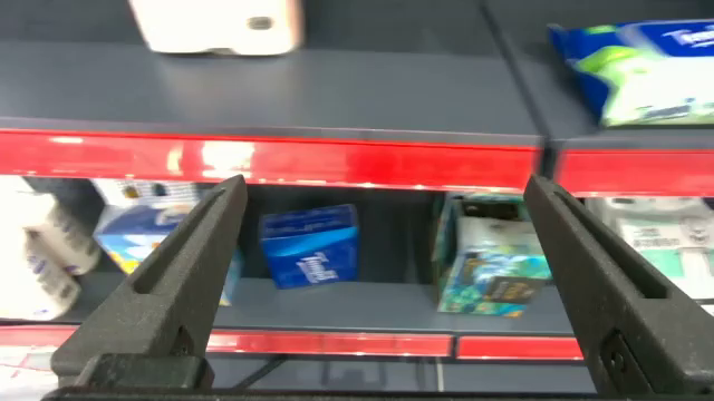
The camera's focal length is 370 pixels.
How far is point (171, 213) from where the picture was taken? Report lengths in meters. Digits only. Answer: 0.523
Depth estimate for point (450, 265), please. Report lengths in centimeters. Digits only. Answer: 54.3
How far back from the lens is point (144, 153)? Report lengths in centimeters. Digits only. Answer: 30.5
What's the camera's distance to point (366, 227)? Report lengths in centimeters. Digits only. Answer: 75.8
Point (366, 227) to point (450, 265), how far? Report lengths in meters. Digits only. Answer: 0.249
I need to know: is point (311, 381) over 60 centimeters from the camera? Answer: Yes
